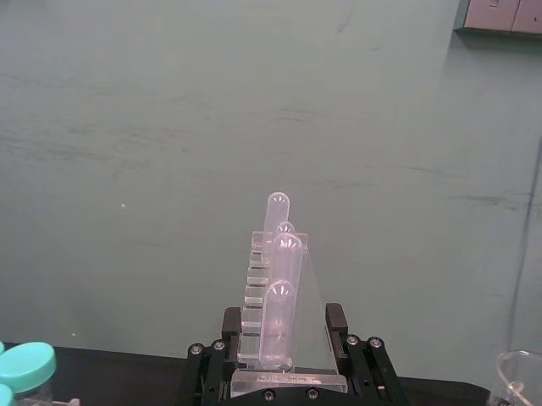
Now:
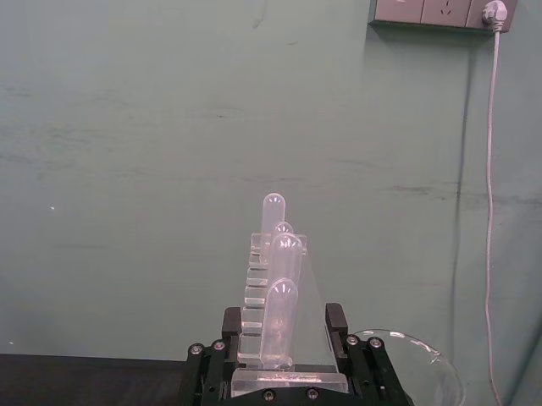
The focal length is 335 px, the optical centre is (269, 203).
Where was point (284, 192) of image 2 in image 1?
[354, 198]
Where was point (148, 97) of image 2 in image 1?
[227, 99]
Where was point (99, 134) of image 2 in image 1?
[175, 134]
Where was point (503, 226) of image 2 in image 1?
out of view
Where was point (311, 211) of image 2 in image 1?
[379, 218]
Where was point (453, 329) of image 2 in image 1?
[511, 341]
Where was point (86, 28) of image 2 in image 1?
[172, 29]
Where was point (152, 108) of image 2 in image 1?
[229, 110]
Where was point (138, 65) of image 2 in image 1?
[219, 67]
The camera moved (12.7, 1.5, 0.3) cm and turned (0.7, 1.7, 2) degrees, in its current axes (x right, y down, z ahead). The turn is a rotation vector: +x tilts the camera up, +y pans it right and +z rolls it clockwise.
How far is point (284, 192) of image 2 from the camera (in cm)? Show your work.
Same point in image 1: (354, 198)
Lens distortion: small
Corrected for the turn = (354, 198) rotated by (-0.7, -1.7, -2) degrees = (343, 199)
Parallax in x = 343 - 284 = 59 px
Pixels from centre = 343 - 269 = 74 px
Depth = (focal length * move right - pixels from centre * move ahead) / parallax = (335 * 12.7 - 74 * 0.3) / 59 = (4254.5 - 22.2) / 59 = 4232.3 / 59 = 71.7 cm
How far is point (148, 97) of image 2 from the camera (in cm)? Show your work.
Same point in image 1: (227, 99)
Lens distortion: small
Corrected for the turn = (227, 99) rotated by (-0.7, -1.7, -2) degrees = (213, 105)
Parallax in x = 213 - 148 = 65 px
Pixels from centre = 213 - 269 = -56 px
Depth = (focal length * move right - pixels from centre * move ahead) / parallax = (335 * 12.7 - (-56) * 0.3) / 65 = (4254.5 - (-16.8)) / 65 = 4271.3 / 65 = 65.7 cm
